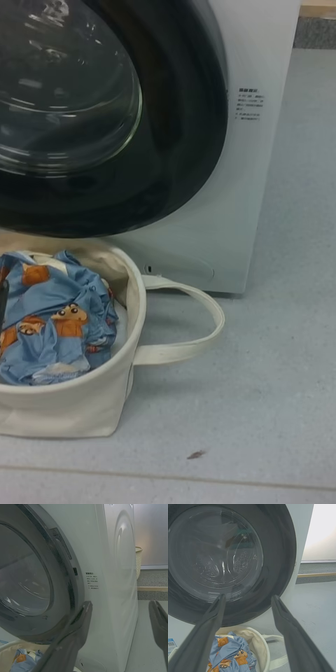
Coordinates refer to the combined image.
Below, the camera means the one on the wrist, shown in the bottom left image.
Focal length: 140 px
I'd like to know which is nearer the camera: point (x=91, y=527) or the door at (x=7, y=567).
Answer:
It looks like point (x=91, y=527) is nearer.
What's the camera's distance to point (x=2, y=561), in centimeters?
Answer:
Depth: 55.0 centimeters.
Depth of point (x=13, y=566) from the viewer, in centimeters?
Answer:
Close to 53.9 centimeters.
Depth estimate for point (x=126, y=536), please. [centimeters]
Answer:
It's roughly 50.3 centimeters from the lens.
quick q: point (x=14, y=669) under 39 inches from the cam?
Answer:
Yes
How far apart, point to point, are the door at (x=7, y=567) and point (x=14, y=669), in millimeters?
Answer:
Estimated: 331 millimeters.
